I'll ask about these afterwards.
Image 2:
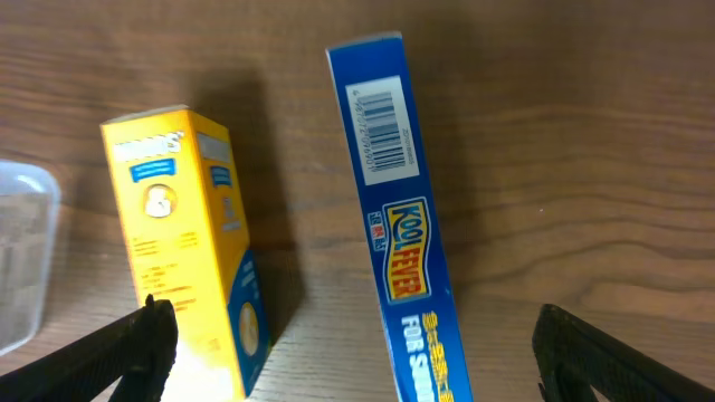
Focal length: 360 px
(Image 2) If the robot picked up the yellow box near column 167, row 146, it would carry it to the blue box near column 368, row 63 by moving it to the right in the frame.
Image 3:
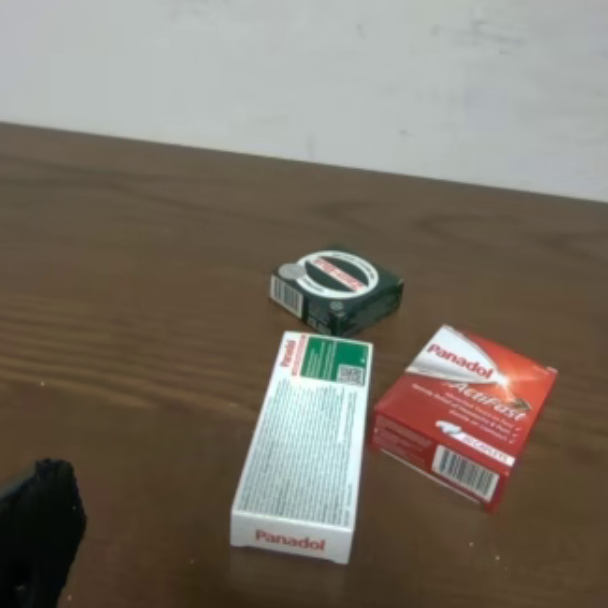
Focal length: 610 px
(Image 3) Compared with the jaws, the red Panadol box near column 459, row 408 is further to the right in the image.
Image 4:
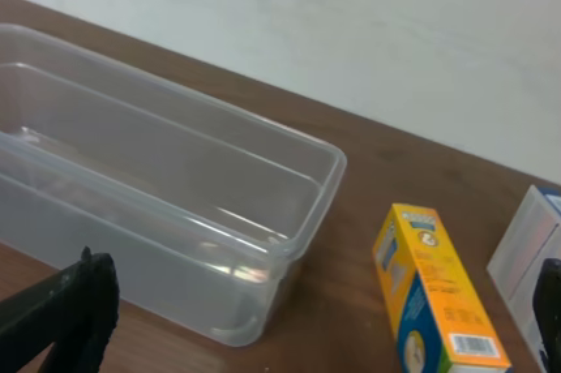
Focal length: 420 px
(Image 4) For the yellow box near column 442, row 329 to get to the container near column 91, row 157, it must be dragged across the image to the left.
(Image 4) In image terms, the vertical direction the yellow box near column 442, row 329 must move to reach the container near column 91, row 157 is up.
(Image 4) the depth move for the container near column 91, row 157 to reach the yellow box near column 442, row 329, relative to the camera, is closer
